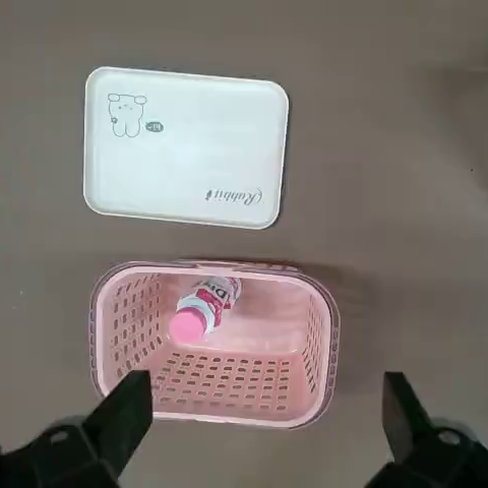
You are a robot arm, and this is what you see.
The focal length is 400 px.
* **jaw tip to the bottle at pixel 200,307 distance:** 0.315 m.
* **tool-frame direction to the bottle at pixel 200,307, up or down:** Down.
